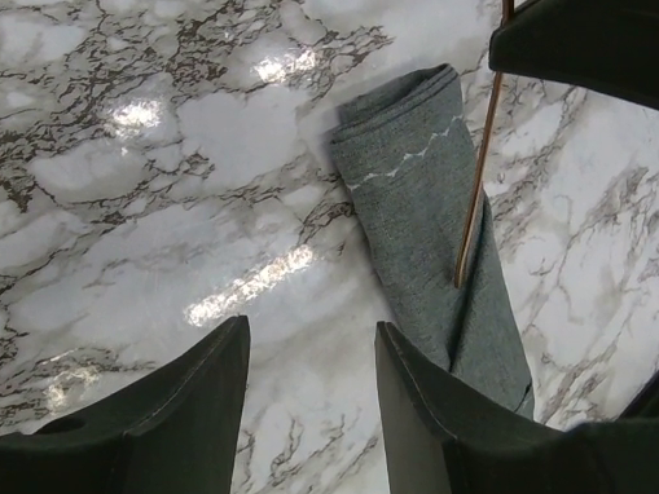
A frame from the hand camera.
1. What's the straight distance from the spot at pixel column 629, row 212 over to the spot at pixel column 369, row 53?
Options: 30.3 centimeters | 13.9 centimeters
30.3 centimeters
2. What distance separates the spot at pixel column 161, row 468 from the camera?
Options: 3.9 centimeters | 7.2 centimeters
7.2 centimeters
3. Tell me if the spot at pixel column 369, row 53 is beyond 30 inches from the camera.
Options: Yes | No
No
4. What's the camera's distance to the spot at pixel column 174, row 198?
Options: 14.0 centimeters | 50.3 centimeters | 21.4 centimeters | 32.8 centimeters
21.4 centimeters
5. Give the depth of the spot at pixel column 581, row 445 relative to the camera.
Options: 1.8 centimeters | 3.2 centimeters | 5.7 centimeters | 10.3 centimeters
3.2 centimeters
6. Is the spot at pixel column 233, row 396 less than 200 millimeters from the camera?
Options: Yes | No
Yes
